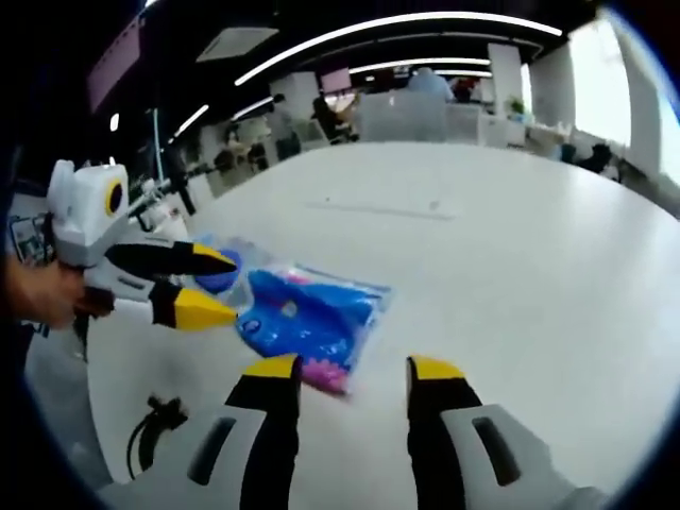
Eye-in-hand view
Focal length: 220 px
Say the depth of the point at (387, 252). Report lengths in cm. 26.3
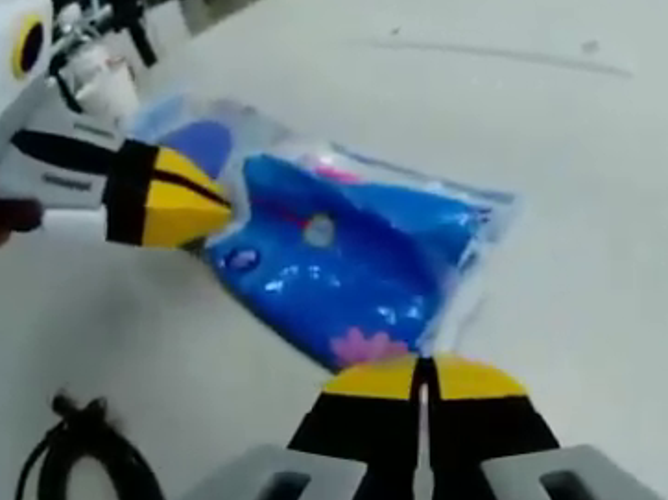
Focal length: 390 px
Say the depth of the point at (349, 161). Report lengths in cm. 23.0
